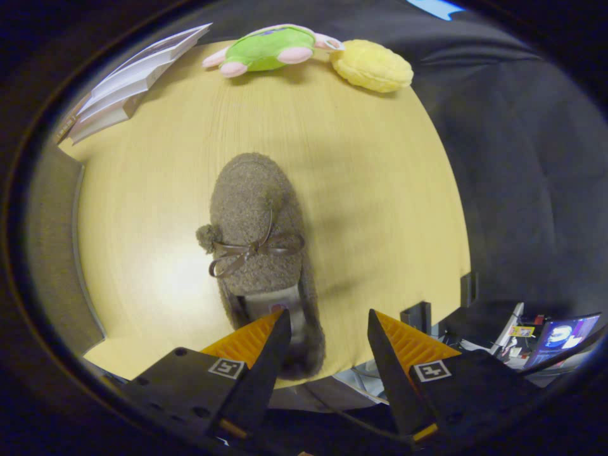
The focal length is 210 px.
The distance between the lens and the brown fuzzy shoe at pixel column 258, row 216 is 14.9 cm.
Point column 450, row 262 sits 29.1 cm from the camera.
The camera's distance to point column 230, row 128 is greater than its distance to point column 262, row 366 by 15.1 cm.
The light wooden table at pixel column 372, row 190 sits 26.9 cm from the camera.
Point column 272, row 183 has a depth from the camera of 16.7 cm.
